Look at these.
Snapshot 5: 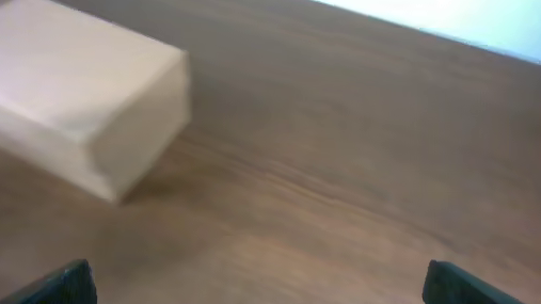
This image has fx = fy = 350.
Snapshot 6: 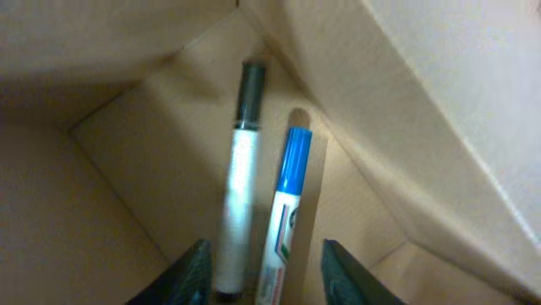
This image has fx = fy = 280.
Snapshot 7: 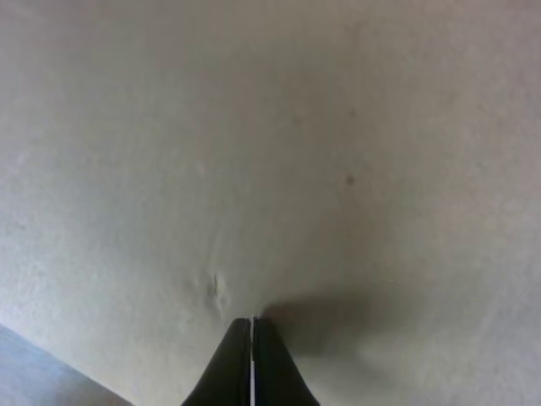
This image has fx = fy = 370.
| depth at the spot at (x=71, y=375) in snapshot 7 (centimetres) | 26.3 |
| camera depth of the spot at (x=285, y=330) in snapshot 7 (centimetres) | 8.7 |
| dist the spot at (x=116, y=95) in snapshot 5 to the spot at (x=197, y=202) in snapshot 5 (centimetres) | 12.9 |
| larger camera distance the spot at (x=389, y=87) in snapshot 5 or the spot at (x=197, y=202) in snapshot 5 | spot at (x=389, y=87) in snapshot 5 |
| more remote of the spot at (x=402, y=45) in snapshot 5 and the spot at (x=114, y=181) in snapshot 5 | spot at (x=402, y=45) in snapshot 5 |
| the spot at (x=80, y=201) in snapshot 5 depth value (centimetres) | 33.1 |
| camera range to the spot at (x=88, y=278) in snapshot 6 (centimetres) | 10.9 |
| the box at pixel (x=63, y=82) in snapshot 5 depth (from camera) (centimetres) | 28.5 |
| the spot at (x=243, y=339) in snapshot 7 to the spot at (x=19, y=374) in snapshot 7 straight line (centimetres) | 29.8 |
